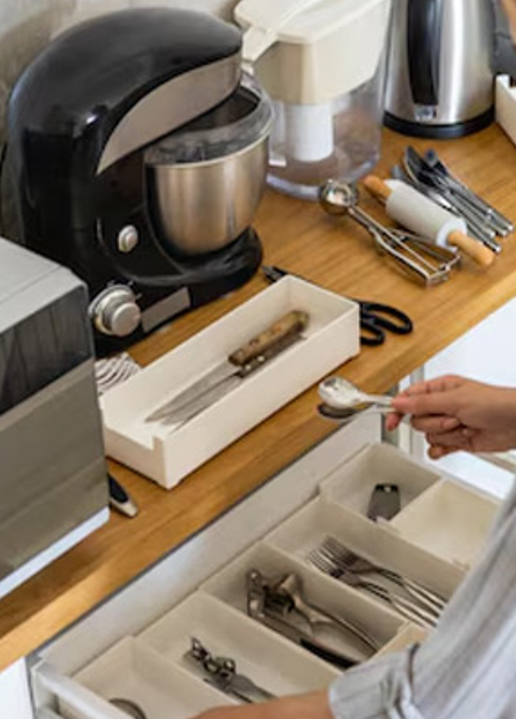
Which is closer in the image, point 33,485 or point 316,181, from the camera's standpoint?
point 33,485

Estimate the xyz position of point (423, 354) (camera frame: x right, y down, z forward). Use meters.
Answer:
(0.16, 0.00, 1.57)

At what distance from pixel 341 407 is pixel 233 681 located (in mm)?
268

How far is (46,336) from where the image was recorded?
120cm

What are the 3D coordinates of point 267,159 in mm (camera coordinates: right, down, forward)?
(11, -222, 1765)

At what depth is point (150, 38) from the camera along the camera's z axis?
4.93ft

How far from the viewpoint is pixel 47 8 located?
167 cm

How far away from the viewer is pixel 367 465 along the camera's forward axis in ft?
5.17

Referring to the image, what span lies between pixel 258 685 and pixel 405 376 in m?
0.35

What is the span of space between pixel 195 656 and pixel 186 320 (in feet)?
1.22

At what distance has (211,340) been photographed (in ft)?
5.07

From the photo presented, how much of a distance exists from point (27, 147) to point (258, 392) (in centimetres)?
31

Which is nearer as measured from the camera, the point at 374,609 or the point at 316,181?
the point at 374,609

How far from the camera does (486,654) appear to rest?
3.09 ft

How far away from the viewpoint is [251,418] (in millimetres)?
1447

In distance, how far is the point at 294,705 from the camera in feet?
3.51

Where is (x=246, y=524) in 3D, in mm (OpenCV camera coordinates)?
(-11, 155, 1486)

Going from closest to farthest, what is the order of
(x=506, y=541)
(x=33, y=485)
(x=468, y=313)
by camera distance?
(x=506, y=541)
(x=33, y=485)
(x=468, y=313)

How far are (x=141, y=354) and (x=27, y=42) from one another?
0.36 metres

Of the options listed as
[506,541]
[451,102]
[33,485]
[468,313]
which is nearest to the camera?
[506,541]

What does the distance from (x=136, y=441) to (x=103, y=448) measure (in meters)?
0.07

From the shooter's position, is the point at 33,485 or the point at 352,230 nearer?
the point at 33,485

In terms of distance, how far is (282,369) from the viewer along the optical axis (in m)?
1.46
